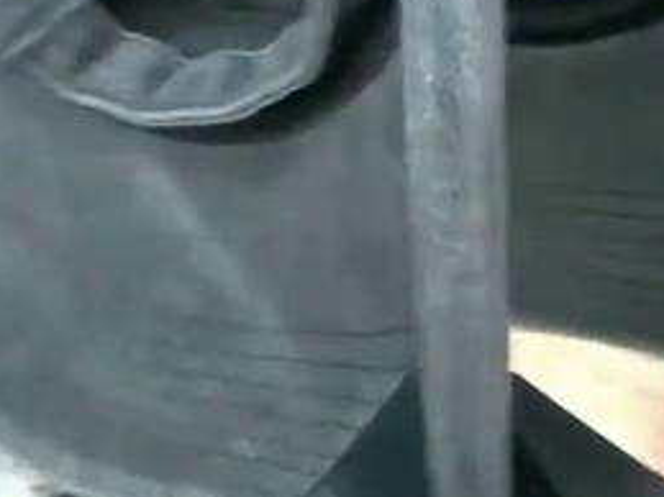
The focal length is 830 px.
Question: How far off is point x=531, y=185 from whoever took this picture?
Answer: Roughly 19.9 cm.

Question: How far off is point x=565, y=29 from whoever took this picture?
Answer: Roughly 18.1 cm.

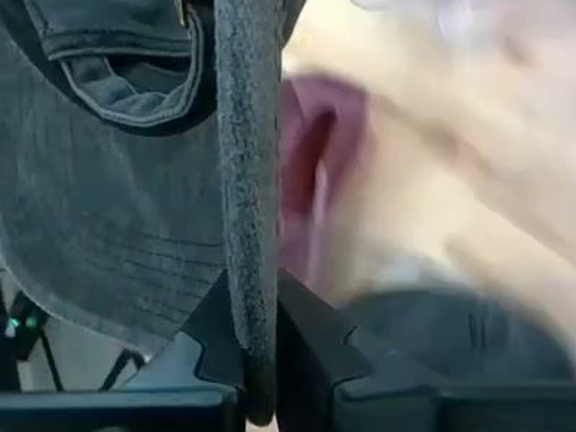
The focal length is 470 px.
Question: How far off is point x=377, y=363 from whoever took this picture?
Answer: Roughly 6.6 cm.

Question: How far off is point x=269, y=207 from whoever took this picture?
Answer: Roughly 7.5 cm.

